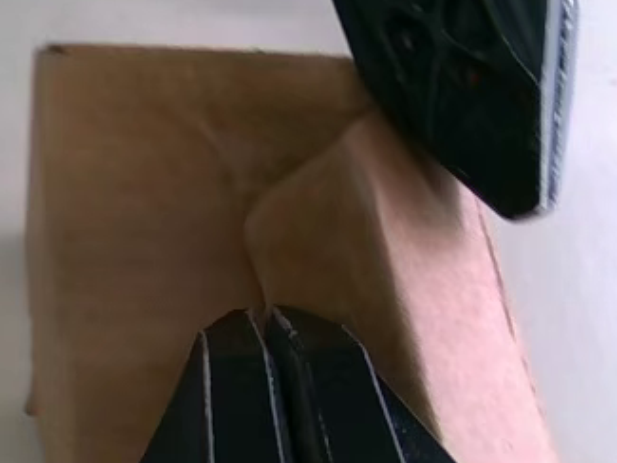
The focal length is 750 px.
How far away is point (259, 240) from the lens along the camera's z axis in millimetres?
104

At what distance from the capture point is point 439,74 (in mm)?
110

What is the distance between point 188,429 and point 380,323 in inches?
1.33

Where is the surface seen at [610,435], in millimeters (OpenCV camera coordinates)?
(66, 46, 170)

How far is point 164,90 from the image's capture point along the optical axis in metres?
0.108

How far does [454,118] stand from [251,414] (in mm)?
58

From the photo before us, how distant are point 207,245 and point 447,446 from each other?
4.1cm

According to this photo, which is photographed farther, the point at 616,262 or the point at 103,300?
the point at 616,262

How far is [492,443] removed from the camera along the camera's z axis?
9.5 cm

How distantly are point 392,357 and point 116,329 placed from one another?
3.5cm

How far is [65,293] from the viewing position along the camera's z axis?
0.094 meters

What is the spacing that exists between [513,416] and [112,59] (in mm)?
75

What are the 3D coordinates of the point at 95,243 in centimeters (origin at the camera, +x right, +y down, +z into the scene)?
(-2.9, 0.2, 9.8)

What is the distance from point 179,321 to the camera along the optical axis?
9.7cm

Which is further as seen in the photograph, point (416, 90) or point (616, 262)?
point (616, 262)

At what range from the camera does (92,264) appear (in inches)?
3.82

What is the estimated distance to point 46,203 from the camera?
9.9cm

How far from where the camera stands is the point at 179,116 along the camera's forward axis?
0.352ft

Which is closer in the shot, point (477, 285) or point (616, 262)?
point (477, 285)

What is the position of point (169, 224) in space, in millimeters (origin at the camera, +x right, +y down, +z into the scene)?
(-19, -1, 102)

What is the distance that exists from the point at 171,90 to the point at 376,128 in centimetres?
3.0
